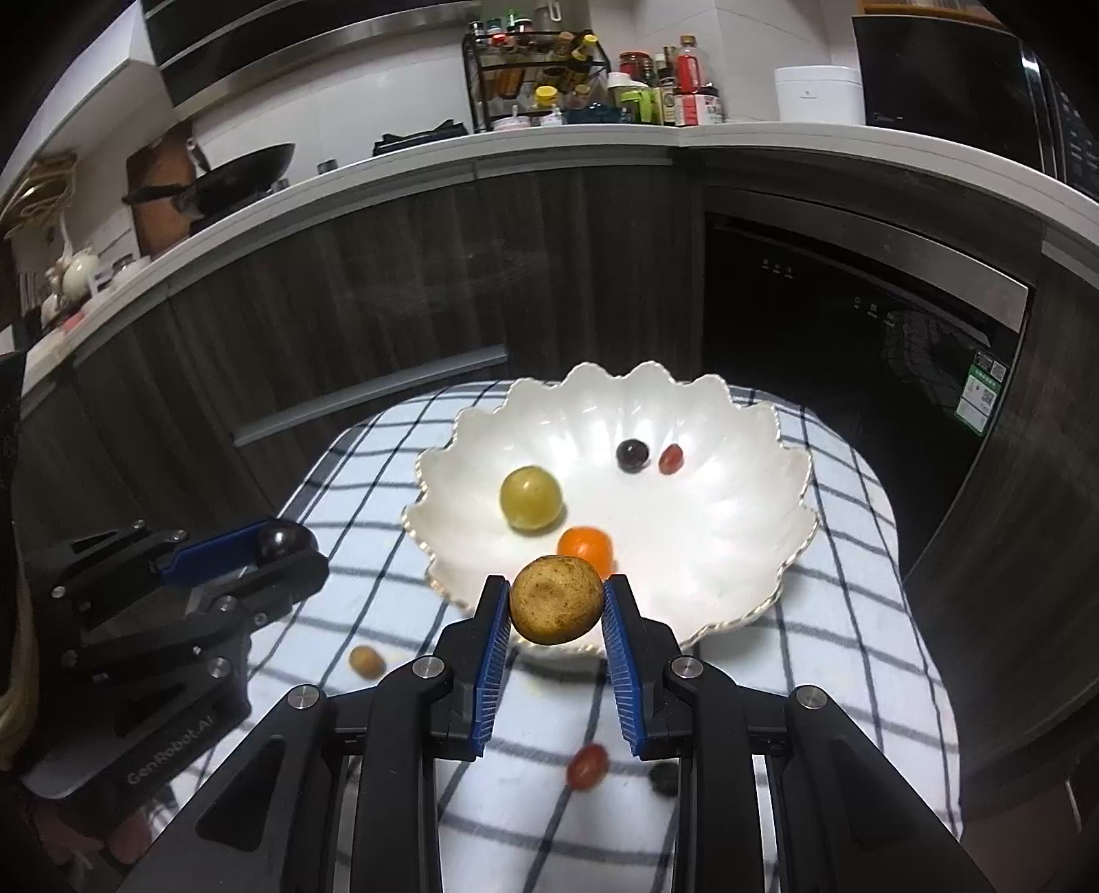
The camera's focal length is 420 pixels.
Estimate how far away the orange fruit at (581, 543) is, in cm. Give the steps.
Real span ≈ 3.7 cm
Edges: (563, 533), (613, 561)
Span in pixels = sqrt((613 - 563)^2 + (561 - 533)^2) = 57 px
Depth = focal length * real span / span in pixels = 420 * 3.7 / 57 = 27.3 cm
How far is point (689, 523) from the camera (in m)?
0.318
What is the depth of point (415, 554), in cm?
32.9
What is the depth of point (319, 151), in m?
0.777
